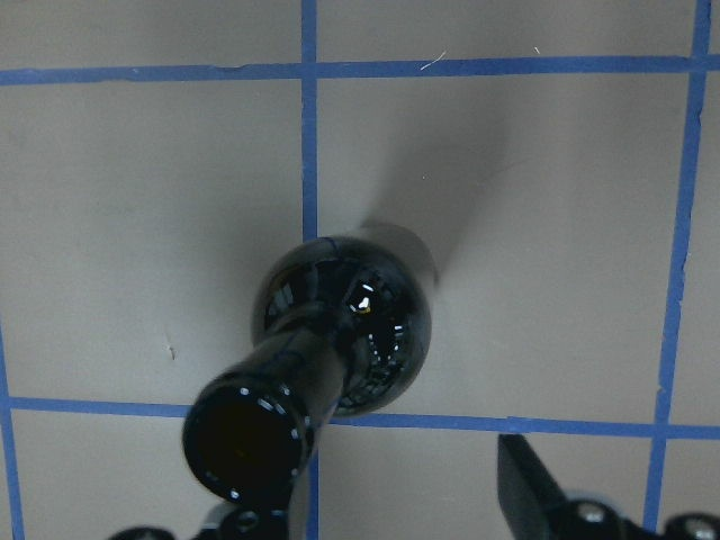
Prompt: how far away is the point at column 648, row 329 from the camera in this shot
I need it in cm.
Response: The camera sees the point at column 648, row 329 at a depth of 34.3 cm.

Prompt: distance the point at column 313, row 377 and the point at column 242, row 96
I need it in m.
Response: The direct distance between the point at column 313, row 377 and the point at column 242, row 96 works out to 0.280 m.

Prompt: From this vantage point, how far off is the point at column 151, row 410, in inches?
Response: The point at column 151, row 410 sits 15.2 in from the camera.

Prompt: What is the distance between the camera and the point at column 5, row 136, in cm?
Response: The camera is separated from the point at column 5, row 136 by 36.5 cm.

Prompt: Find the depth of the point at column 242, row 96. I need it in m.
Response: The range from the camera to the point at column 242, row 96 is 0.345 m.

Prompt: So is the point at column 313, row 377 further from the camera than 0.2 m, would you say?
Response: no

